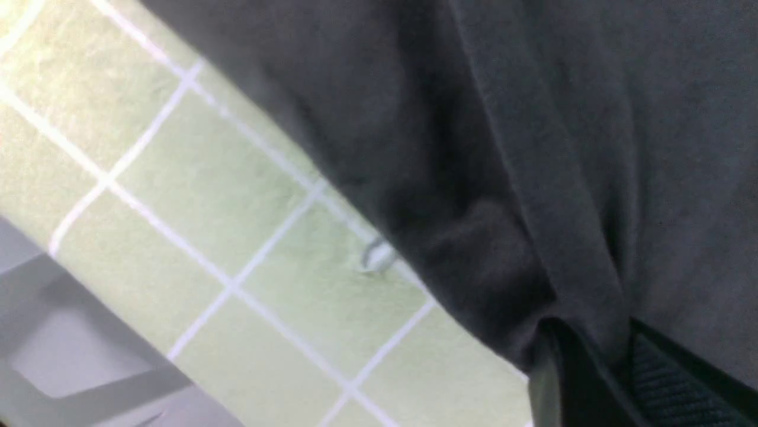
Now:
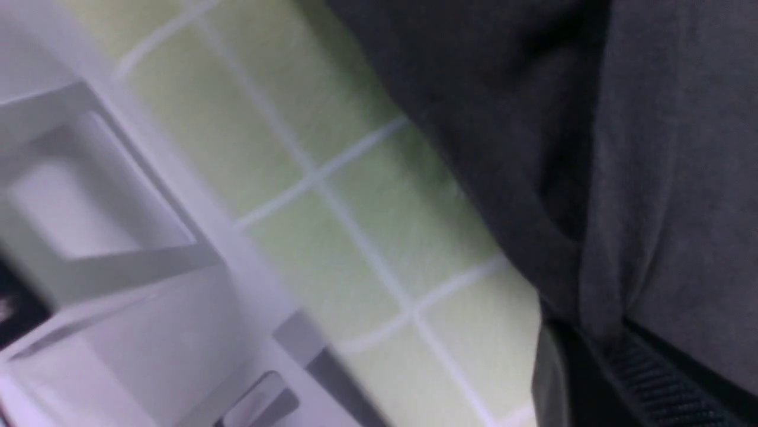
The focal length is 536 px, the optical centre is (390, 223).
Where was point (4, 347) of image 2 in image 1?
out of view
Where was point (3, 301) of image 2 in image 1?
out of view
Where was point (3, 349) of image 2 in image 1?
out of view
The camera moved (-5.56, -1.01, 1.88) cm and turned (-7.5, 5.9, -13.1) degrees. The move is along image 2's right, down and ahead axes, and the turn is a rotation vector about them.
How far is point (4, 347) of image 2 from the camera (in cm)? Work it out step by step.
Match in image 1: out of view, so can't triangulate
Depth ≈ 17.8 cm
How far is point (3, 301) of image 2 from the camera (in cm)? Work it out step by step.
Match in image 1: out of view, so can't triangulate
Depth ≈ 17.6 cm
